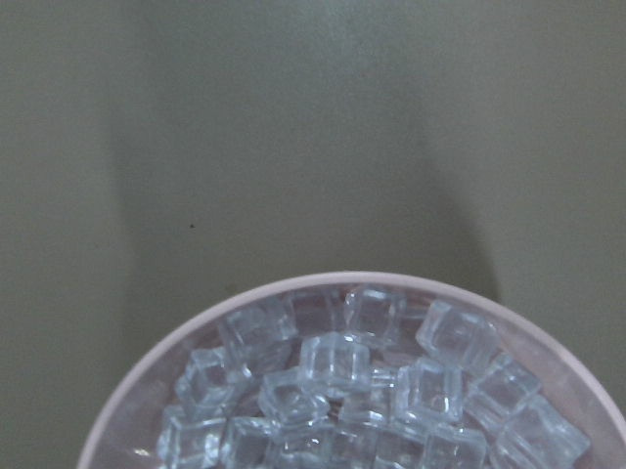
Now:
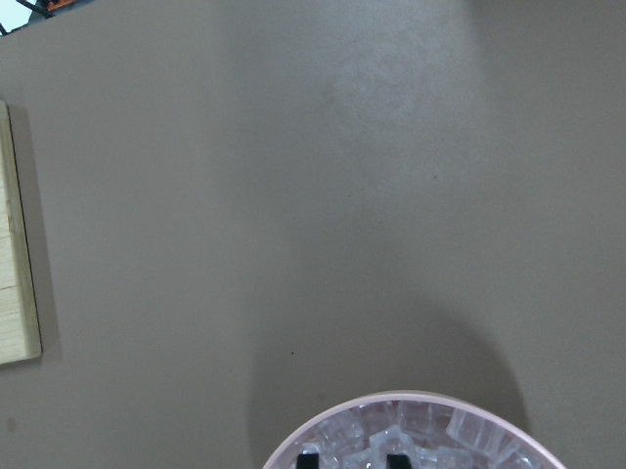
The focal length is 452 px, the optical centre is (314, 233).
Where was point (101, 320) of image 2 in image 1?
out of view
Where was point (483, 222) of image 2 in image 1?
[488, 56]
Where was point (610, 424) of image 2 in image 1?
[603, 338]
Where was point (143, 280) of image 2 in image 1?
out of view
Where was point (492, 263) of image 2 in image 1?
[491, 117]
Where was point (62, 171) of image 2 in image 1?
out of view
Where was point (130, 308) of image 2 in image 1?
out of view
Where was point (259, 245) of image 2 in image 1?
[152, 60]
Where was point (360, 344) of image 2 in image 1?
[294, 219]
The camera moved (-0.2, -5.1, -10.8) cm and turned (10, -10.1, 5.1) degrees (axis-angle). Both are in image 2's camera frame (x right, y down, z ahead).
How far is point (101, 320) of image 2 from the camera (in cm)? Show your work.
Match in image 1: out of view, so can't triangulate
Estimated depth ≈ 39.3 cm
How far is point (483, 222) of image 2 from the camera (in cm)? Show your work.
Match in image 1: (488, 56)
Lens distortion: small
Corrected for the turn = (488, 56) rotated by (-10, 10.1, -5.1) degrees = (560, 113)
Disparity in y = 113 − 222 = -109 px
Pixels from centre = 113 − 233 = -120 px
Depth = (focal length × move down − pixels from centre × move ahead) ÷ disparity = (452 × (-5.1) − (-120) × (-10.8)) ÷ (-109) = (-2305.2 − 1296) ÷ (-109) = -3601.2 ÷ (-109) = 33.0 cm
